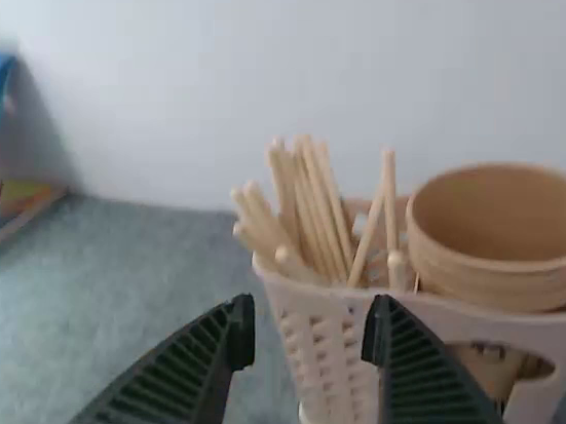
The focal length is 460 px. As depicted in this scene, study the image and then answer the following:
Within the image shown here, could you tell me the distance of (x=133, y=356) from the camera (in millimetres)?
369

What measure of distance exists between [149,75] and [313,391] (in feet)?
1.060

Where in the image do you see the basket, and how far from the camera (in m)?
(337, 350), 0.229 m

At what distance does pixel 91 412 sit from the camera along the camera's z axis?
81mm

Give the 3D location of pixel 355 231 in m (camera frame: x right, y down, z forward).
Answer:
(0.040, 0.011, 0.252)

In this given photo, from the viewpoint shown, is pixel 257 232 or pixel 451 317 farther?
pixel 257 232

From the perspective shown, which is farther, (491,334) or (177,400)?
(491,334)

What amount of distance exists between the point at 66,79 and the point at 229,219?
218mm

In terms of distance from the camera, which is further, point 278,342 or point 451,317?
point 278,342

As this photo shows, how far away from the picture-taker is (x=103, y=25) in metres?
0.423

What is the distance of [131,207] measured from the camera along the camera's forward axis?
1.784 ft

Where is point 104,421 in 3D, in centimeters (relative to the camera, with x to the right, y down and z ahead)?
(-3.1, 3.6, 8.0)

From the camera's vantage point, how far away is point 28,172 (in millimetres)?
612

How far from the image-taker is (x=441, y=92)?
351mm

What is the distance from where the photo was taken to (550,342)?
17.9cm

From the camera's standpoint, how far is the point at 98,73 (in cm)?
46.0

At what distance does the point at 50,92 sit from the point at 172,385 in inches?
19.51

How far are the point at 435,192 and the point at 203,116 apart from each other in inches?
11.35
